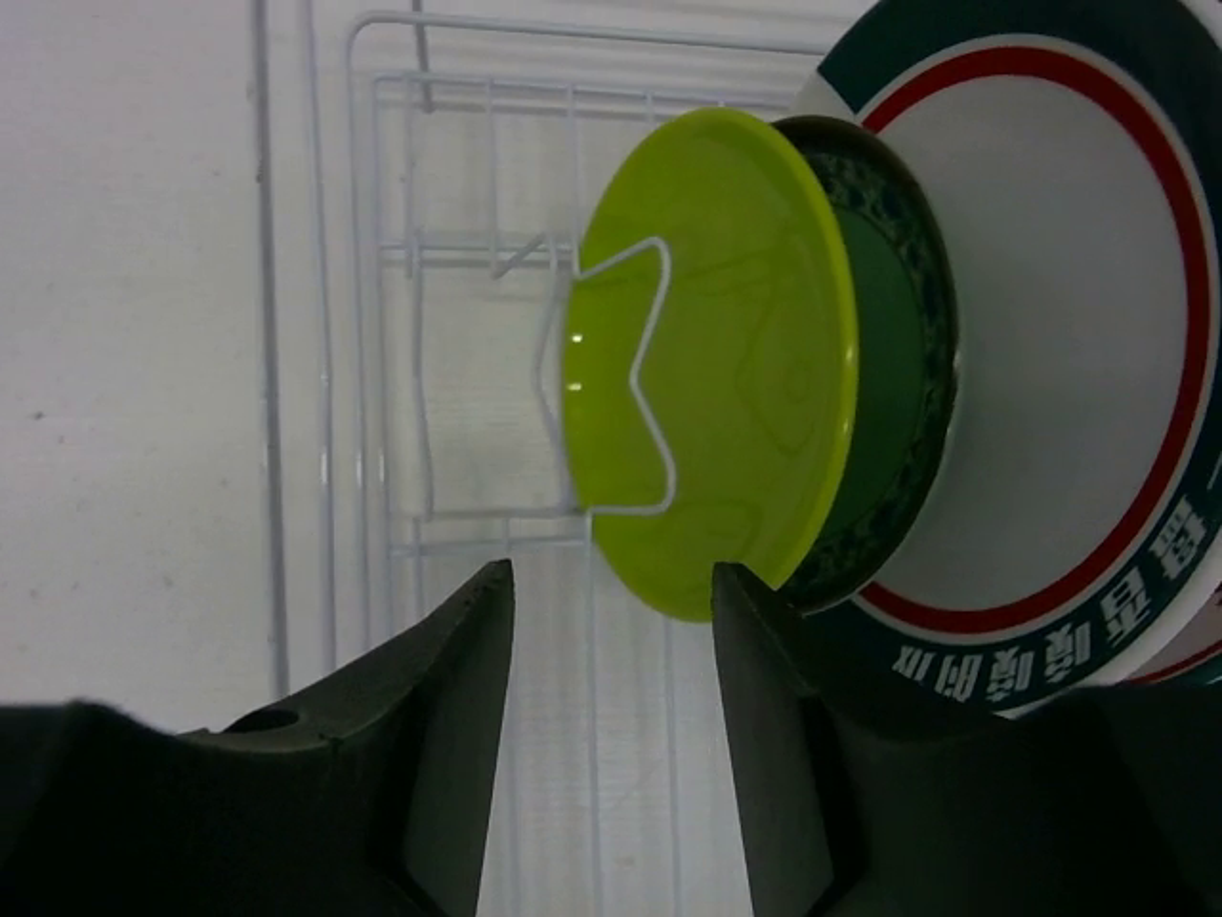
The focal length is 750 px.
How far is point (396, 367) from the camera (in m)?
0.29
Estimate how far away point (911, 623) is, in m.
0.22
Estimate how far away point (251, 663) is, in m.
0.27
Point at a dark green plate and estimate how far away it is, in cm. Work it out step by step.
Position in the image: (900, 363)
Opposite edges: (865, 131), (871, 575)
Apparent span = sqrt((871 - 865)**2 + (575 - 131)**2) = 444 px
True span ~ 11.5 cm
Distance = focal length * true span / apparent span = 750 * 11.5 / 444 = 19.4 cm
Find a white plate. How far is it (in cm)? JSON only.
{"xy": [1060, 287], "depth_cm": 17.4}
